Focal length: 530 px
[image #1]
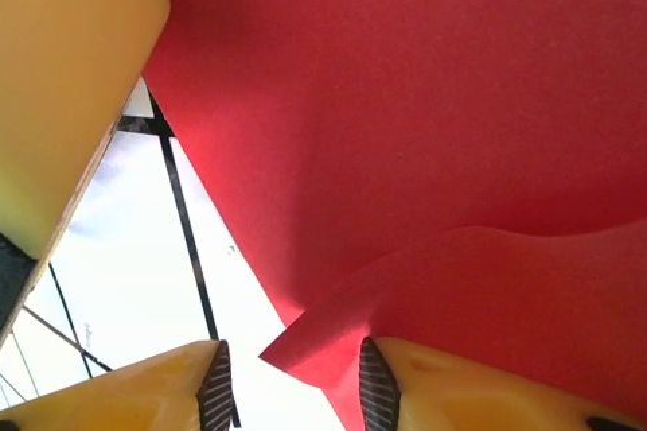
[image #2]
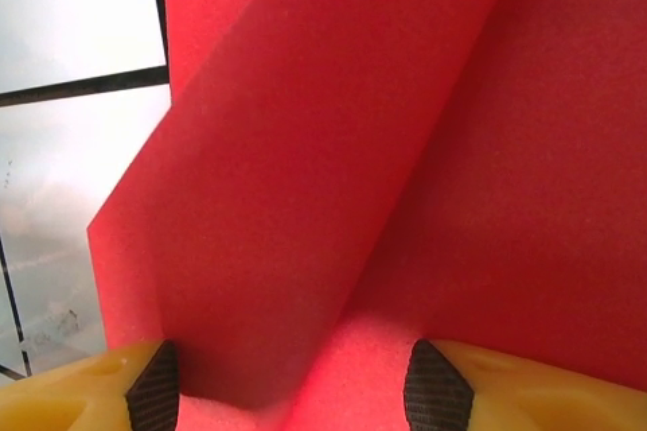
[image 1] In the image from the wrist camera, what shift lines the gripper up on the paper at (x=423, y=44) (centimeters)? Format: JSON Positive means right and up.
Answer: {"right_cm": 1.5, "up_cm": 5.7}
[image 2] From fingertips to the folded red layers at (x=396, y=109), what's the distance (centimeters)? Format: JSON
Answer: {"answer_cm": 4.8}
